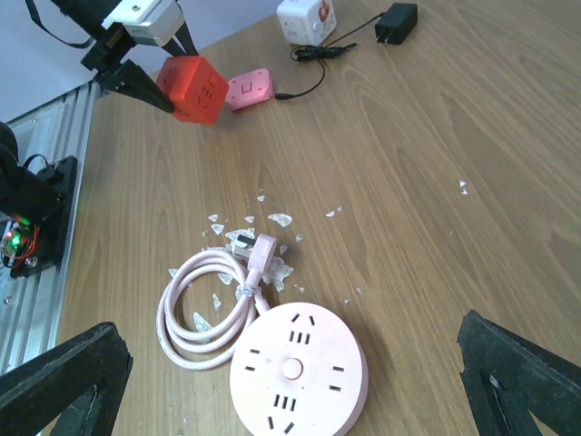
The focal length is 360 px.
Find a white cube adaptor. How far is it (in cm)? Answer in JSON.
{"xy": [307, 20], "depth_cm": 47.3}
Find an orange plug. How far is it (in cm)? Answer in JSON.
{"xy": [194, 86], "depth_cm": 40.9}
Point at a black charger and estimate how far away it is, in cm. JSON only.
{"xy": [396, 23], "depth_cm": 43.9}
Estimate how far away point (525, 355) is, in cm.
6.7
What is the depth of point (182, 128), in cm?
50.8
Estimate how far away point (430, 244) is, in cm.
30.3
